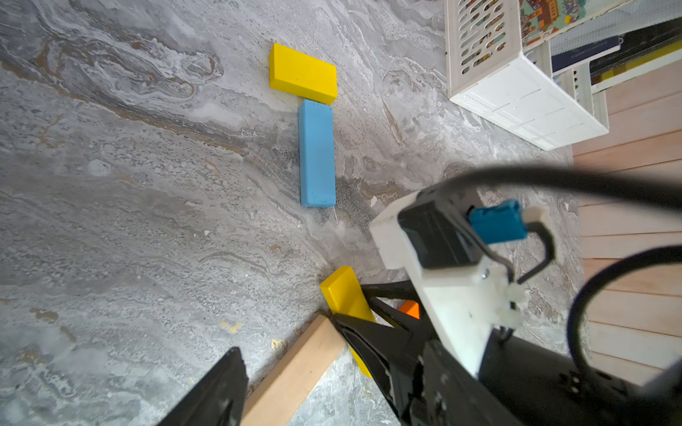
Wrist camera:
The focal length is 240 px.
Looking at this photo, what's the depth of the spot at pixel (269, 375), in m? Leave out the unit.
Answer:
0.182
Report the depth value at the light blue block at (317, 159). In m, please. Leave out the unit.
Answer:
0.205
Do you think the short yellow block at (302, 73) or the spot at pixel (607, 32) is closer to the camera?
Answer:
short yellow block at (302, 73)
Any idea how far the light blue block at (317, 159) is from the spot at pixel (67, 217), in m? Leave out the unit.
Answer:
0.162
How big is the depth gap between the spot at pixel (277, 97) and the spot at pixel (67, 217), in m? Leave out the unit.
Answer:
0.071
